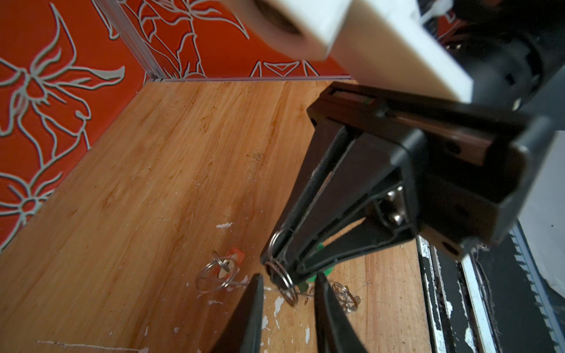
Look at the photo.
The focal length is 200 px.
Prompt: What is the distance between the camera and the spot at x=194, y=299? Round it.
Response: Depth: 28 cm.

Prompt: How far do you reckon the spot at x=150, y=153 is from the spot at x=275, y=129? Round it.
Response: It comes to 29 cm.

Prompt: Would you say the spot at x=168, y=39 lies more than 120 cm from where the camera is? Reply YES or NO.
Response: NO

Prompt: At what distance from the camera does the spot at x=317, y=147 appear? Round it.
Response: Looks like 10 cm.

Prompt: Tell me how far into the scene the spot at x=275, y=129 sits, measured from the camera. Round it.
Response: Estimated at 44 cm.

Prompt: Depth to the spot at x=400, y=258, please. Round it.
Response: It's about 27 cm away.

